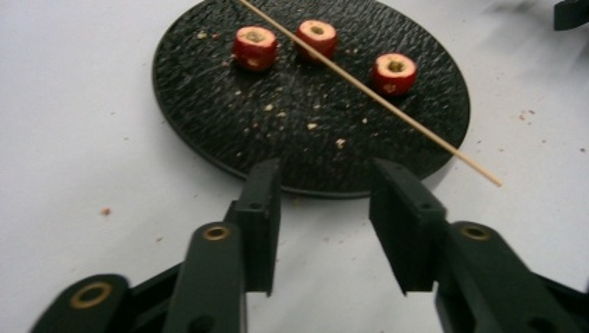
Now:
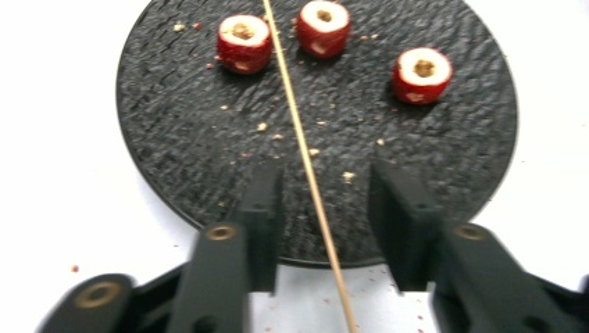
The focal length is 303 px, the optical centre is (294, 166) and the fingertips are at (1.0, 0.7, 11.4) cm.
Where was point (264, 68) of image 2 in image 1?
[269, 68]
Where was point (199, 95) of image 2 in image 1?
[218, 83]
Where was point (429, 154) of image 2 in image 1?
[404, 129]
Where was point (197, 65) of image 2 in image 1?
[216, 63]
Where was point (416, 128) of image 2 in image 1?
[392, 112]
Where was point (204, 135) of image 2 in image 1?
[223, 109]
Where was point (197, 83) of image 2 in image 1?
[216, 75]
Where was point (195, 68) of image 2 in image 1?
[213, 65]
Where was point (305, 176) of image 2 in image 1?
[305, 142]
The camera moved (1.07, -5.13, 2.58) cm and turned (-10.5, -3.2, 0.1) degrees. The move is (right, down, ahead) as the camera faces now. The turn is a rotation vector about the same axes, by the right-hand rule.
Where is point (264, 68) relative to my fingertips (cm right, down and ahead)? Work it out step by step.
In image 1: (269, 68)
Lens distortion: small
Without the rotation = (269, 68) rotated by (10.5, 3.2, -0.1) degrees = (284, 2)
Disparity in y = 2 - 68 = -66 px
Pixels from centre = 2 - 166 = -164 px
Depth = (focal length * move down - pixels from centre * move ahead) / disparity = (303 * (-5.13) - (-164) * 2.58) / (-66) = (-1554.39 - (-423.12)) / (-66) = -1131.27 / (-66) = 17.1 cm
Right of the camera = (x - centre x) * depth / focal length = (264 - 294) * 17.1 / 303 = -1.7 cm
Down from the camera = (y - centre y) * depth / focal length = (68 - 166) * 17.1 / 303 = -5.5 cm
Offset = (right, down, depth) - fingertips = (-1.7, -5.5, 17.1) - (1.0, 0.7, 11.4) = (-2.7, -6.2, 5.7) cm
Between the fingers? no
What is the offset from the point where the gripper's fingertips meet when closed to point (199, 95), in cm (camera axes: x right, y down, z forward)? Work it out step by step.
In image 1: (218, 83)
Lens distortion: small
Without the rotation = (218, 83) rotated by (10.5, 3.2, -0.1) degrees = (231, 21)
Disparity in y = 21 - 95 = -74 px
Pixels from centre = 21 - 166 = -145 px
Depth = (focal length * move down - pixels from centre * move ahead) / disparity = (303 * (-5.13) - (-145) * 2.58) / (-74) = (-1554.39 - (-374.1)) / (-74) = -1180.29 / (-74) = 15.9 cm
Right of the camera = (x - centre x) * depth / focal length = (199 - 294) * 15.9 / 303 = -5.0 cm
Down from the camera = (y - centre y) * depth / focal length = (95 - 166) * 15.9 / 303 = -3.7 cm
Offset = (right, down, depth) - fingertips = (-5.0, -3.7, 15.9) - (1.0, 0.7, 11.4) = (-6.0, -4.4, 4.5) cm
Between the fingers? no
